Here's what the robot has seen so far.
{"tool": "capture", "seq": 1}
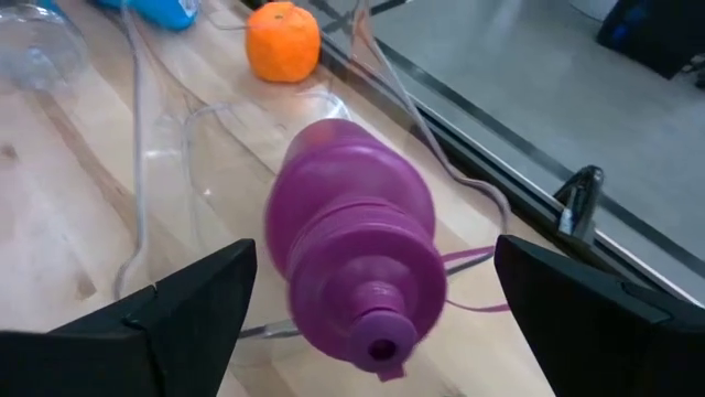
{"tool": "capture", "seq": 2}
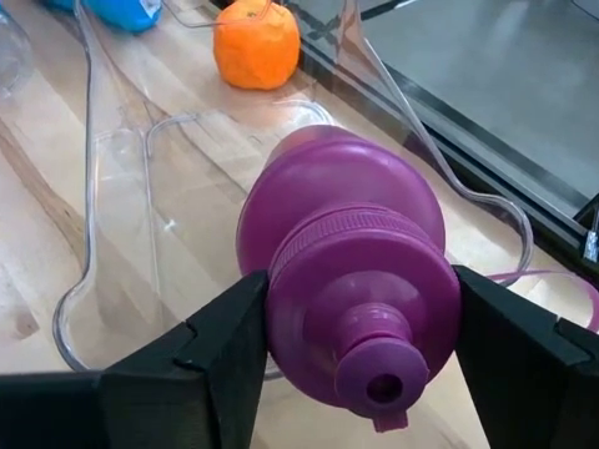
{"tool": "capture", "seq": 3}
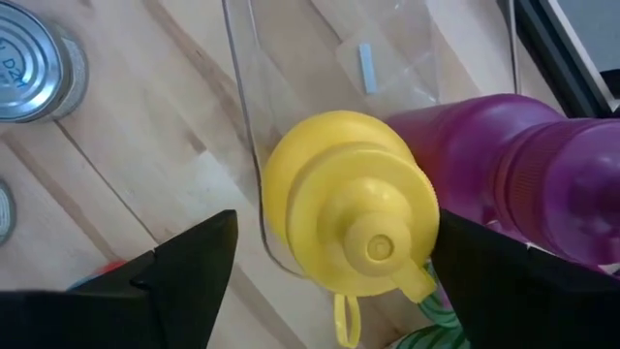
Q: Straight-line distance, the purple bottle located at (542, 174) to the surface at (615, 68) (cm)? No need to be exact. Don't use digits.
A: Twenty-seven centimetres.
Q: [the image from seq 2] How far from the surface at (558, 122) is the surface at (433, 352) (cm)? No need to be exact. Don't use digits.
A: One hundred ninety-three centimetres.
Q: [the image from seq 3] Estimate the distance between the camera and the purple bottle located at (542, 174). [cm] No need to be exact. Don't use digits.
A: Ten centimetres.
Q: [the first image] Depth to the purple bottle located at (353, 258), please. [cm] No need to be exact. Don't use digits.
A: Ten centimetres.
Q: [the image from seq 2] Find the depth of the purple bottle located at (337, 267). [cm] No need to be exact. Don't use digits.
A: Nine centimetres.
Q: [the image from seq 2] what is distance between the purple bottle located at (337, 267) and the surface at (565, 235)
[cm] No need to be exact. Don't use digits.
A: Twenty-four centimetres.
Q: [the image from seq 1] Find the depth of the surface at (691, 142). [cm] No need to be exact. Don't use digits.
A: One hundred sixty-seven centimetres.
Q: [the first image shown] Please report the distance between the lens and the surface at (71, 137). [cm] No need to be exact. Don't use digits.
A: Thirty centimetres.
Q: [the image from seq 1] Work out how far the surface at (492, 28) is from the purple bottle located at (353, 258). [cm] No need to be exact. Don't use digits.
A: Two hundred thirty-six centimetres.
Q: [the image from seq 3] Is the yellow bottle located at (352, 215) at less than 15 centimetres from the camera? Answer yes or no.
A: Yes.
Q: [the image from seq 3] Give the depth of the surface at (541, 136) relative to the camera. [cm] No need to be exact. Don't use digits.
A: Eleven centimetres.
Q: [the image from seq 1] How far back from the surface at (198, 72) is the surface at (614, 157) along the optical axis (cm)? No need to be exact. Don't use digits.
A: One hundred twenty centimetres.
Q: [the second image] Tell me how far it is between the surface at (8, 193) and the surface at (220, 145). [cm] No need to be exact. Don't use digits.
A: Fifteen centimetres.
